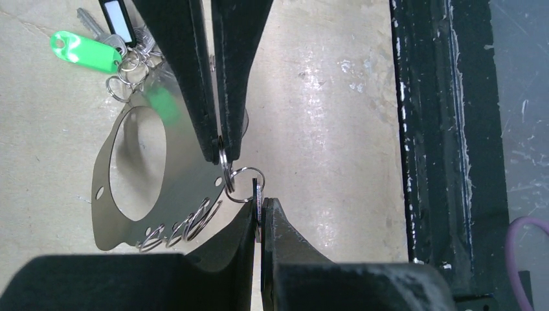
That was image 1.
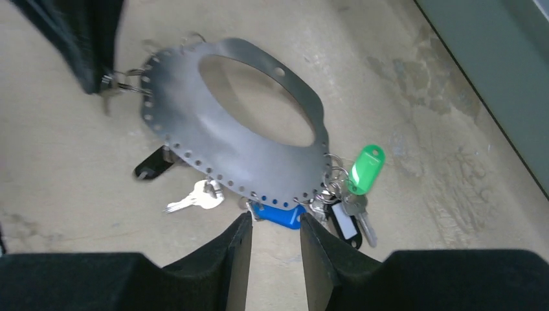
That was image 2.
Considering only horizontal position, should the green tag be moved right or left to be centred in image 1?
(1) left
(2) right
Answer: 2
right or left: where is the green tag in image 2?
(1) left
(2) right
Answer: 2
